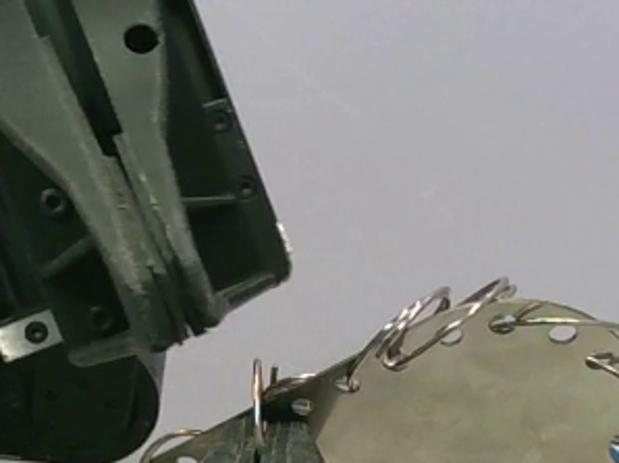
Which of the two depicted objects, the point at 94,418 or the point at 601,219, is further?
the point at 601,219

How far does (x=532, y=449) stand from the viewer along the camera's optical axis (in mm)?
152

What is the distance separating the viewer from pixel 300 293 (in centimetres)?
72.7

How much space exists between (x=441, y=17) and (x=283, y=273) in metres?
0.551

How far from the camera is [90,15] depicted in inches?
7.32

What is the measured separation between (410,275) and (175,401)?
0.799 feet

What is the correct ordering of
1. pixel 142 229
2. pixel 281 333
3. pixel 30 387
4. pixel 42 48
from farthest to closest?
pixel 281 333 > pixel 30 387 > pixel 42 48 > pixel 142 229

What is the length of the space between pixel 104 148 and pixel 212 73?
0.057m

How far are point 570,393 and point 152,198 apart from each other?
8.6 cm

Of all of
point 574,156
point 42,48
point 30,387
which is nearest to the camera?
point 42,48

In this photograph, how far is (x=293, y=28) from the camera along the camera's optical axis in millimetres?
672

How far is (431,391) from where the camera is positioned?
0.487 ft

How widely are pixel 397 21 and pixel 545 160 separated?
19.9 centimetres

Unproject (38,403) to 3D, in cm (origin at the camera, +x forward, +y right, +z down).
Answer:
(28.9, -9.8, 6.2)

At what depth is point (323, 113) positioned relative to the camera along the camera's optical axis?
2.284ft

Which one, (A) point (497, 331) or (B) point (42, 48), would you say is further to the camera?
(B) point (42, 48)

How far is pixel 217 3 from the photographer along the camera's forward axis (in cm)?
64.6

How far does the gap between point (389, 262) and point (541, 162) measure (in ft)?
0.568

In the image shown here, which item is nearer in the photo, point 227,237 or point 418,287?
point 227,237

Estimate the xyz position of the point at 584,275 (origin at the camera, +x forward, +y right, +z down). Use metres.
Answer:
(0.828, 0.278, 0.045)

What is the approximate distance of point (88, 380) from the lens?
28.8cm

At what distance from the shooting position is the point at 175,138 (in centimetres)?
20.2

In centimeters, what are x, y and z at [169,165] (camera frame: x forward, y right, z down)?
(15.8, -2.7, -1.2)
